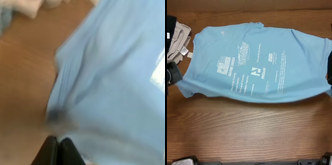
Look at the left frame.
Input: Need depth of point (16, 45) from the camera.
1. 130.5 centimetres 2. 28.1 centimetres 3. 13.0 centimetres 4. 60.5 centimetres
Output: 2.
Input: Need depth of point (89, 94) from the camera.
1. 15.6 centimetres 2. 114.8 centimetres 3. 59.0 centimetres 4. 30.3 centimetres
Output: 4.
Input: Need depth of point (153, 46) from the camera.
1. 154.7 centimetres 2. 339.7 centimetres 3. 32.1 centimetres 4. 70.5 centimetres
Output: 3.
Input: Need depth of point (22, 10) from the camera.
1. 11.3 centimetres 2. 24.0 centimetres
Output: 2.
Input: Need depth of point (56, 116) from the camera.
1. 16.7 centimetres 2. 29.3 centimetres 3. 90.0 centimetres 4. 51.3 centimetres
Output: 2.
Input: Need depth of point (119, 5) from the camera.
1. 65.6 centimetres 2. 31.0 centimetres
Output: 2.
